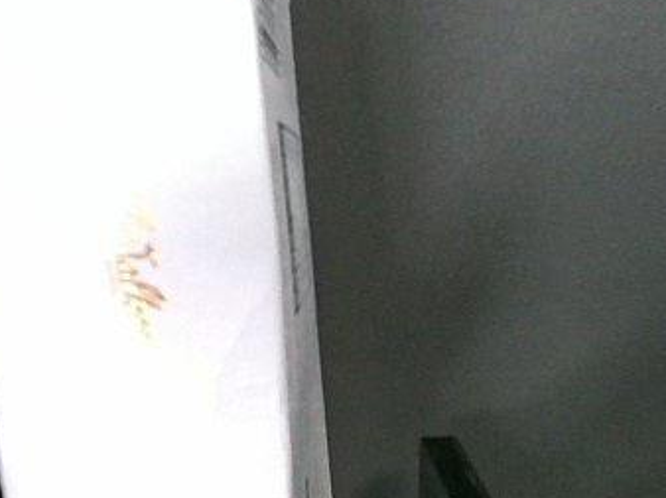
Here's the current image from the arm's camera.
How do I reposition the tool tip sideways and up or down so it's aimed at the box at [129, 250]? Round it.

Left 0 inches, up 2 inches

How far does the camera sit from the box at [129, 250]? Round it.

4 inches

